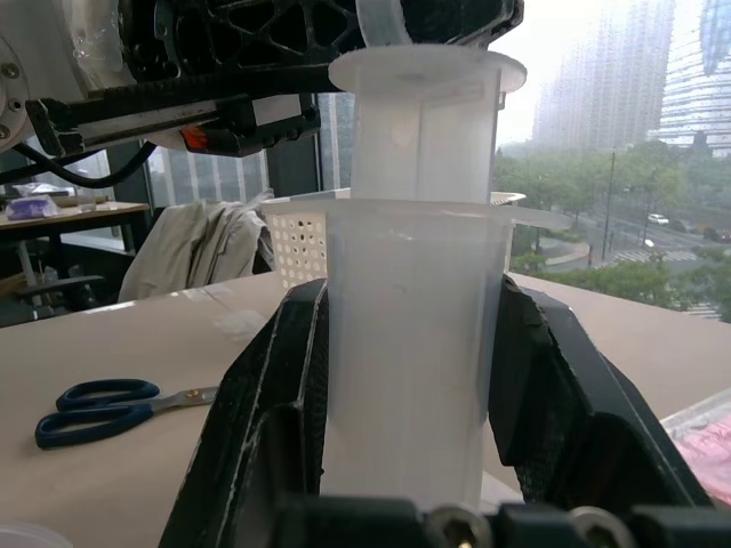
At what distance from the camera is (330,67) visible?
0.283 feet

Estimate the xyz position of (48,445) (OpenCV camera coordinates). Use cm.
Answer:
(-20.5, 11.3, 29.4)

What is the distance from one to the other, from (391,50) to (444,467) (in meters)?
0.079

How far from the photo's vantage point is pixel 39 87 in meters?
0.152

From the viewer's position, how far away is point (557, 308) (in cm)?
7.8

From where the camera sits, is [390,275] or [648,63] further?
[648,63]

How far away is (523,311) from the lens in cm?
7.8

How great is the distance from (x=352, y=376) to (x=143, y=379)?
1.060 feet

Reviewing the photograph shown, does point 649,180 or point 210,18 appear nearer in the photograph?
point 210,18

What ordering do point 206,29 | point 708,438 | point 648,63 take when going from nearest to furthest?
point 206,29, point 708,438, point 648,63

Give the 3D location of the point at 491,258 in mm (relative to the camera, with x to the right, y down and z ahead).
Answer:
(24, -3, 82)

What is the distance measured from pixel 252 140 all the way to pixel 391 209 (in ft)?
0.178

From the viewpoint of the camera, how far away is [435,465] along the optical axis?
8.8 cm

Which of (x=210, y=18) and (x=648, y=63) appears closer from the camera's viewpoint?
(x=210, y=18)

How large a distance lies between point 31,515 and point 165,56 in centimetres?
25.8

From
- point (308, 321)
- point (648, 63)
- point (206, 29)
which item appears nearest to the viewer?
point (308, 321)

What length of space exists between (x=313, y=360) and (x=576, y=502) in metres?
0.043

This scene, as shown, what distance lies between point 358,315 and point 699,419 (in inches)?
11.73

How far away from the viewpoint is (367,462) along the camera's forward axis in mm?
88

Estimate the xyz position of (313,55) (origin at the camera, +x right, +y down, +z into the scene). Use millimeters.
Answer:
(-10, -47, 97)

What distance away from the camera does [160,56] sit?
11.3 centimetres

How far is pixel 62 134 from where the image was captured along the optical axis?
3.42 inches

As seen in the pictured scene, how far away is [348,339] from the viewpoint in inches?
3.38
